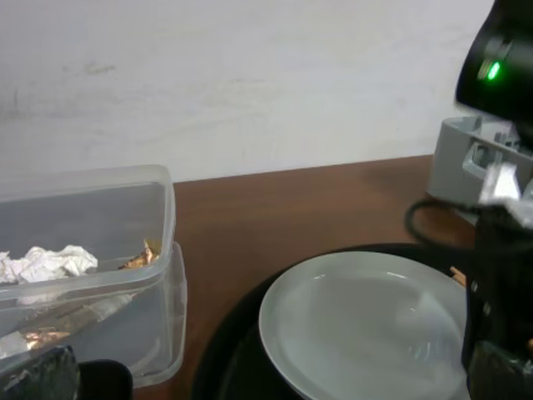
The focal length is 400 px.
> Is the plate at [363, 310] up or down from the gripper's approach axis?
Down.
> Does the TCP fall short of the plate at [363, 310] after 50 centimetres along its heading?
No.
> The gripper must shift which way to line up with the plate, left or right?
Right.
